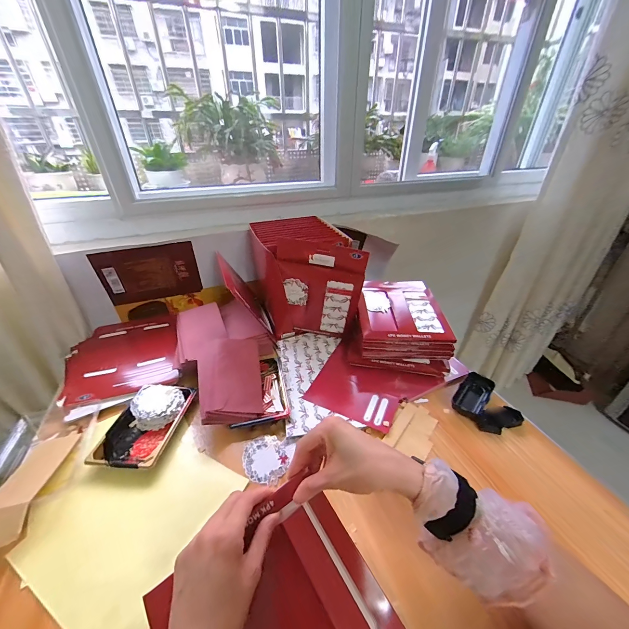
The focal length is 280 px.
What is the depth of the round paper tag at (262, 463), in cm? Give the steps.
Edges: (266, 435), (266, 485)
Actual size ≈ 8.2 cm
Size in the image = 485 - 435 = 50 px
Depth = focal length · actual size / size in the image = 280 · 8.2 / 50 = 45.9 cm
